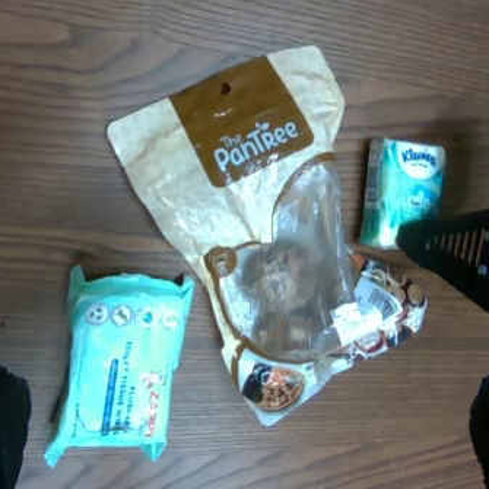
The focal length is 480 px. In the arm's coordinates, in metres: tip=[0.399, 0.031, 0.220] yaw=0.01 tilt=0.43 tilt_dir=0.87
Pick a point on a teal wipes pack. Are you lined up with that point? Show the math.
Teal wipes pack: at (129, 308)
Where the gripper would land: (146, 234)
Gap right in the image ≈ -0.012 m
Gap up in the image ≈ -0.043 m
Image right, in the arm's axes = (cos(yaw), sin(yaw)) = (cos(0.01), sin(0.01)) = (1.000, 0.010)
Image up, in the arm's axes = (-sin(yaw), cos(yaw)) = (-0.010, 1.000)
Move = gap right * image right + gap up * image up = -0.012 * (1.000, 0.010) + (-0.043) * (-0.010, 1.000) = (-0.012, -0.043) m
New position = tip + move = (0.399, 0.031) + (-0.012, -0.043) = (0.387, -0.012) m
Distance to move = sqrt((-0.012)^2 + (-0.043)^2) = 0.045 m
Lined up (within 0.02 m)? 0.045 >= 0.02, so no
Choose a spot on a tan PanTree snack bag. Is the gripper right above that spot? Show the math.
Tan PanTree snack bag: at (225, 148)
Where the gripper would land: (146, 234)
Gap right in the image ≈ 0.046 m
Gap up in the image ≈ 0.056 m
Image right, in the arm's axes = (cos(yaw), sin(yaw)) = (cos(0.01), sin(0.01)) = (1.000, 0.010)
Image up, in the arm's axes = (-sin(yaw), cos(yaw)) = (-0.010, 1.000)
Move = gap right * image right + gap up * image up = 0.046 * (1.000, 0.010) + 0.056 * (-0.010, 1.000) = (0.045, 0.056) m
New position = tip + move = (0.399, 0.031) + (0.045, 0.056) = (0.444, 0.087) m
Distance to move = sqrt(0.045^2 + 0.056^2) = 0.072 m
Lined up (within 0.02 m)? 0.072 >= 0.02, so no
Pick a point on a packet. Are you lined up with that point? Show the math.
Packet: at (405, 162)
Where the gripper would land: (146, 234)
Gap right in the image ≈ 0.171 m
Gap up in the image ≈ 0.048 m
Image right, in the arm's axes = (cos(yaw), sin(yaw)) = (cos(0.01), sin(0.01)) = (1.000, 0.010)
Image up, in the arm's axes = (-sin(yaw), cos(yaw)) = (-0.010, 1.000)
Move = gap right * image right + gap up * image up = 0.171 * (1.000, 0.010) + 0.048 * (-0.010, 1.000) = (0.171, 0.050) m
New position = tip + move = (0.399, 0.031) + (0.171, 0.050) = (0.570, 0.081) m
Distance to move = sqrt(0.171^2 + 0.050^2) = 0.178 m
Lined up (within 0.02 m)? 0.178 >= 0.02, so no
